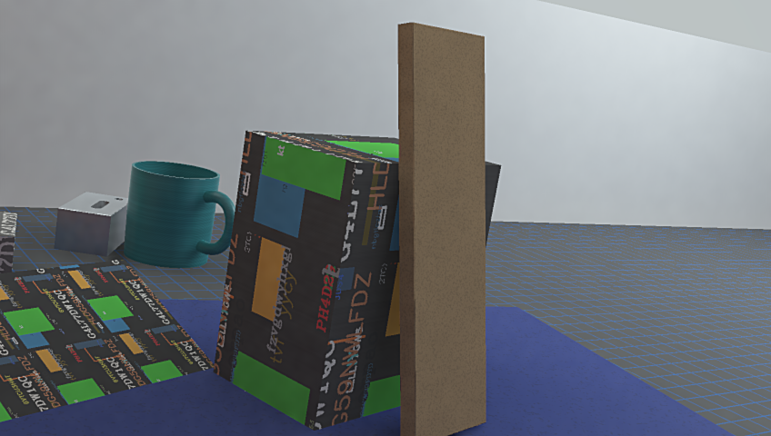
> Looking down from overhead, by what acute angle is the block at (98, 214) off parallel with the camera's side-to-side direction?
88 degrees
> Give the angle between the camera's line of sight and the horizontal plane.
11 degrees
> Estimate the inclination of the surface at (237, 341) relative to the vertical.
0 degrees
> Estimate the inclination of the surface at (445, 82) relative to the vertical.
13 degrees
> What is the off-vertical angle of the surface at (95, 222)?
0 degrees
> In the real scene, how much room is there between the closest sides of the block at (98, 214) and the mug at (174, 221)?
0.7 cm
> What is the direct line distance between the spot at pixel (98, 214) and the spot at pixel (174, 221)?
6.1 cm
